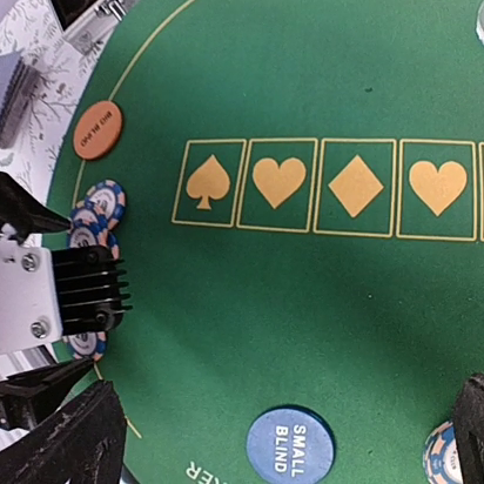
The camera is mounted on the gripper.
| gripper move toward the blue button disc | Right: 2 millimeters, then down: 107 millimeters, then forward: 51 millimeters. |
